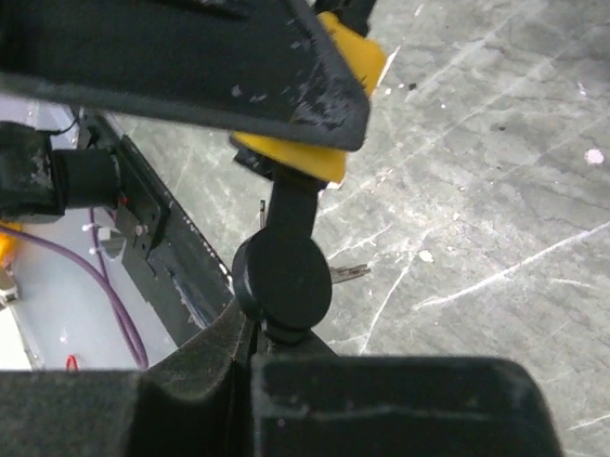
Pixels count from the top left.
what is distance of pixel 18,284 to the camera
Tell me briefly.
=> The distance between the lens and pixel 18,284 is 32.7 inches.
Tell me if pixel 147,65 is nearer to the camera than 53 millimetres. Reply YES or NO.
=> NO.
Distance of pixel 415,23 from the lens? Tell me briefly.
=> The camera sees pixel 415,23 at a depth of 10.2 inches.
